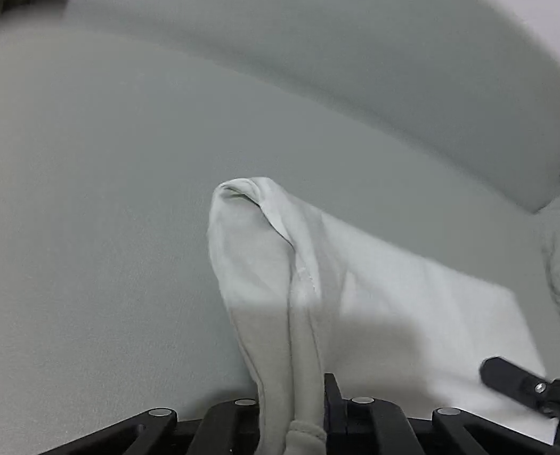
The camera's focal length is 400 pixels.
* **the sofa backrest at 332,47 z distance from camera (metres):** 0.469
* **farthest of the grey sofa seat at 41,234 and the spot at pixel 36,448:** grey sofa seat at 41,234
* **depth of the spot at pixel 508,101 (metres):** 0.478
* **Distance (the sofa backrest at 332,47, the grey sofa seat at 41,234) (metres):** 0.411
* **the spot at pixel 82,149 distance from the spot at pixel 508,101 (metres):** 0.530
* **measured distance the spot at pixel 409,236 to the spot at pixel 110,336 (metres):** 0.263
